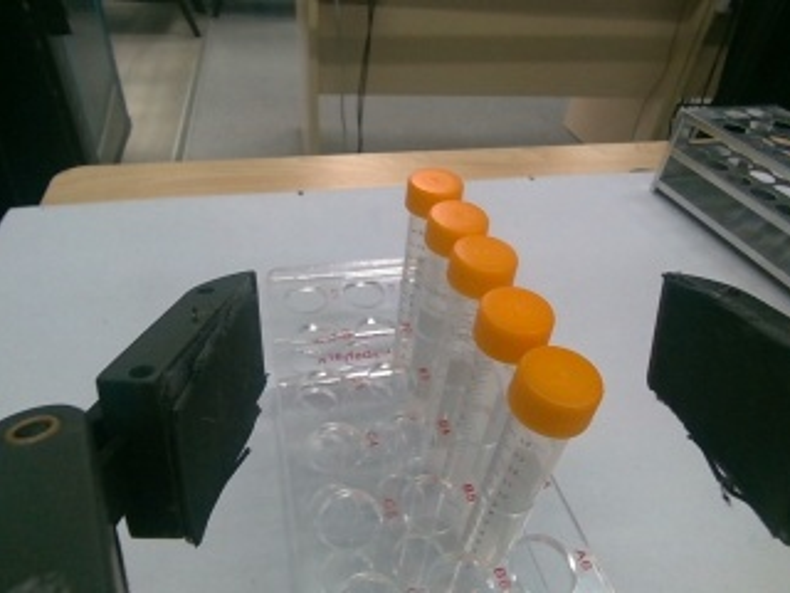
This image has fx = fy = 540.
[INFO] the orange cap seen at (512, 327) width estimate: 0.019m
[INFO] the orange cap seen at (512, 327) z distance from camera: 0.141m
